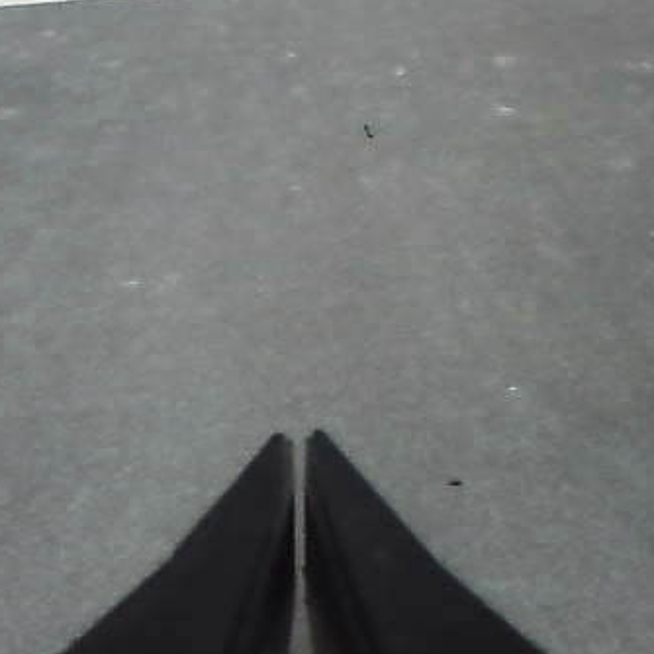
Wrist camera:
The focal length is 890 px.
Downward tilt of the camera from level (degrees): 38
